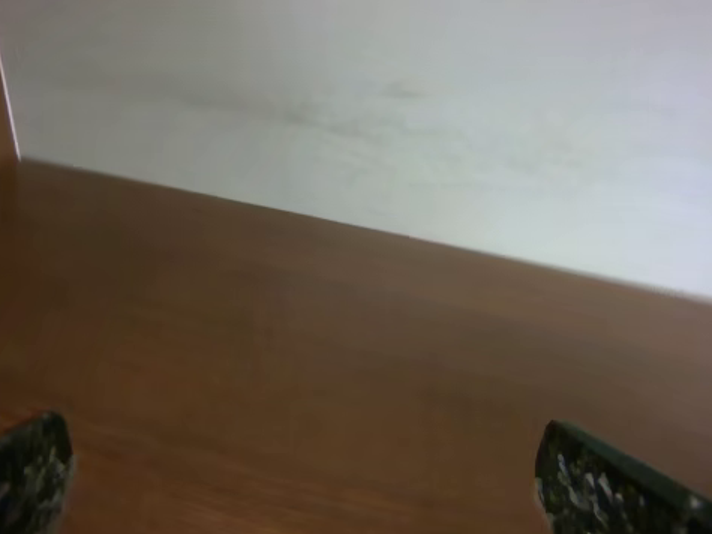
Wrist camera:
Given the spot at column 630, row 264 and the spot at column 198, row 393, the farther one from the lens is the spot at column 630, row 264.
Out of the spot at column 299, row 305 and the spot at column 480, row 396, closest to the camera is the spot at column 480, row 396.
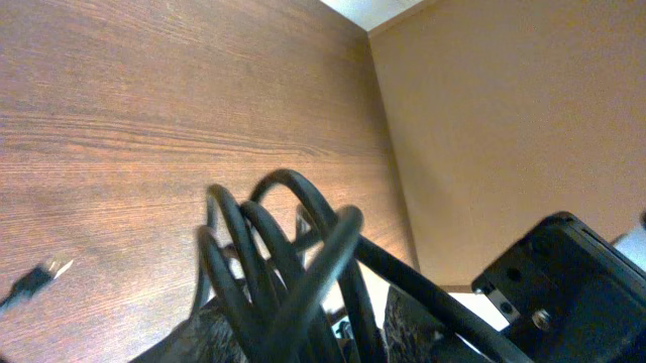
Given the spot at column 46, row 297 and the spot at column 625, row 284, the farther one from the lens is the spot at column 46, row 297.
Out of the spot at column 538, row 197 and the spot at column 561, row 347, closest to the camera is the spot at column 561, row 347.
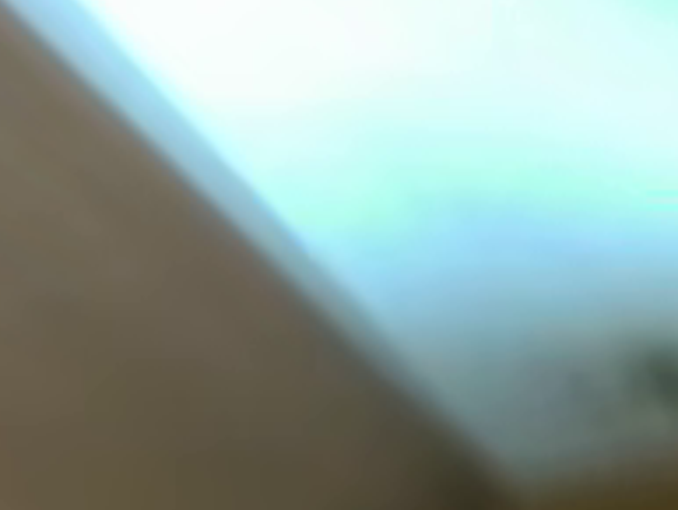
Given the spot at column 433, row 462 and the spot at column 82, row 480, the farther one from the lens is the spot at column 433, row 462.
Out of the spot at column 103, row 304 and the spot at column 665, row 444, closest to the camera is the spot at column 103, row 304.
